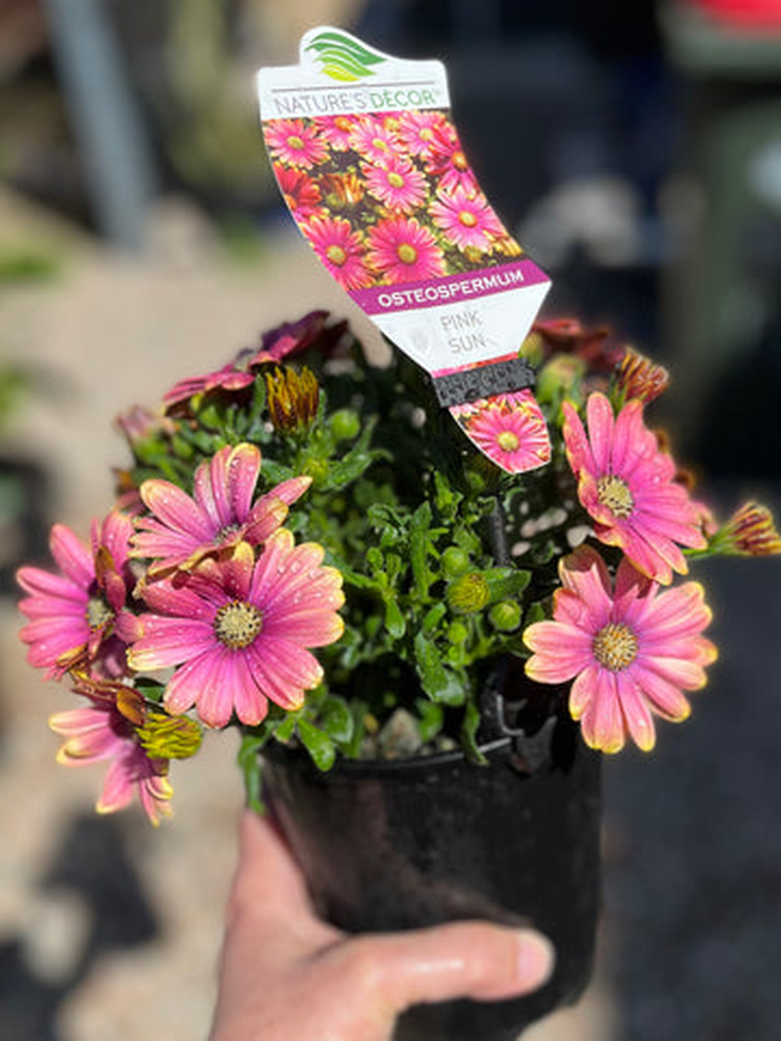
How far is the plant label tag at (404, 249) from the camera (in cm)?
22.2
